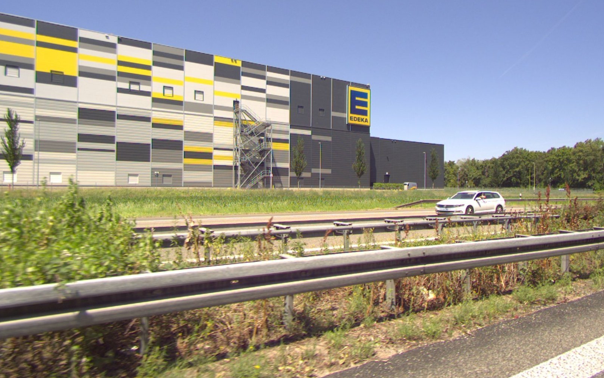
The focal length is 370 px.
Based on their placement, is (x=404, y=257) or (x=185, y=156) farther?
(x=185, y=156)

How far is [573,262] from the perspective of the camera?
680cm

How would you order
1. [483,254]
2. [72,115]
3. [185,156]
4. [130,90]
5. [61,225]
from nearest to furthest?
[61,225] → [483,254] → [72,115] → [130,90] → [185,156]

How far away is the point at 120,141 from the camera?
6858 centimetres

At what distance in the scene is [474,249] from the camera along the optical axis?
4.54m

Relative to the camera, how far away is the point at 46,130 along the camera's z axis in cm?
6201

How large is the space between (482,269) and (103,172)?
7367cm

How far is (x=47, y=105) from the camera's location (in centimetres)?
6203

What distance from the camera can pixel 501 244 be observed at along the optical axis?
4734 mm

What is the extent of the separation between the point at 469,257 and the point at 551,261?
10.6 feet

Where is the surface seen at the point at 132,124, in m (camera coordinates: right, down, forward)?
(-32.92, -12.10, 69.60)

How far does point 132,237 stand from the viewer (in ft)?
11.9

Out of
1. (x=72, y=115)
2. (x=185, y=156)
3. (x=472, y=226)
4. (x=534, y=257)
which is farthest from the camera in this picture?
(x=185, y=156)

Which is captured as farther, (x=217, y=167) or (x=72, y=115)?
(x=217, y=167)

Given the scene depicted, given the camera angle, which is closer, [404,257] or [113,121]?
[404,257]

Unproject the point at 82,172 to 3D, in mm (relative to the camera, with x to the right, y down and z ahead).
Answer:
(-40000, -2950, 65208)

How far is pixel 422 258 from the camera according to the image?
418cm

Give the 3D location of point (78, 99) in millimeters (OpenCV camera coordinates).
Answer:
(-40608, -15675, 64598)

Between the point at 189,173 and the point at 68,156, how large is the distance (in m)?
22.1

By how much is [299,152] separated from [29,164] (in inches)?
1850

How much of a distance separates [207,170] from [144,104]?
1772 cm

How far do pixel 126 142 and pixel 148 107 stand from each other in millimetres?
7992

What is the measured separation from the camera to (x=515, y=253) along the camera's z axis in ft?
16.5
